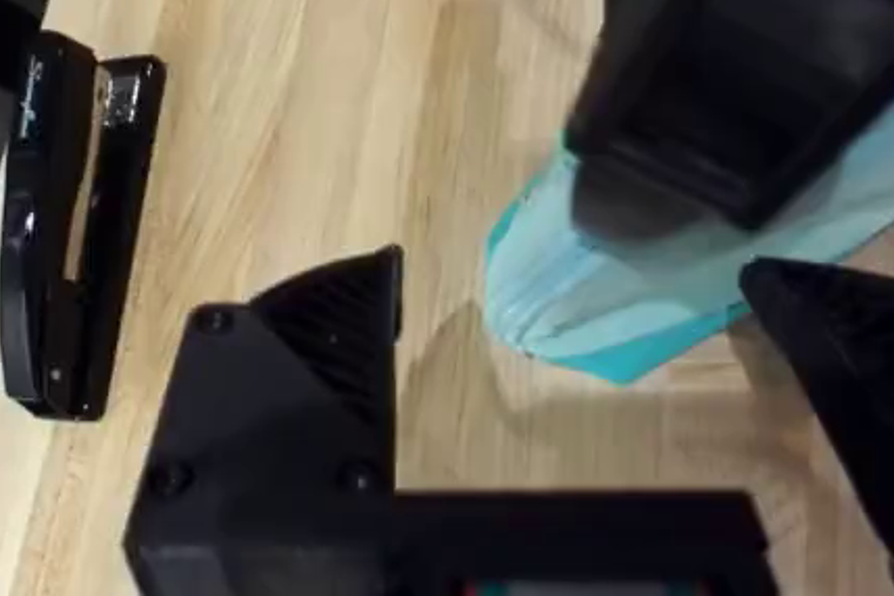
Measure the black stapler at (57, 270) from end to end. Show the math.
Actual size: about 16.5 cm
Endpoints: (32, 410), (96, 62)
Size in pixels = sqrt((96 - 32)^2 + (410 - 62)^2) = 354 px
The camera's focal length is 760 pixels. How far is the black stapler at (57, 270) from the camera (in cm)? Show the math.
Distance from the camera = focal length * actual size / size in pixels = 760 * 16.5 / 354 = 35.4 cm
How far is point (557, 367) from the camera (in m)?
0.285
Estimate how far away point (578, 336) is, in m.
0.242
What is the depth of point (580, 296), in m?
0.227
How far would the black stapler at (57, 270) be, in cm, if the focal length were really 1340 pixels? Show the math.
Distance from the camera = focal length * actual size / size in pixels = 1340 * 16.5 / 354 = 62.5 cm
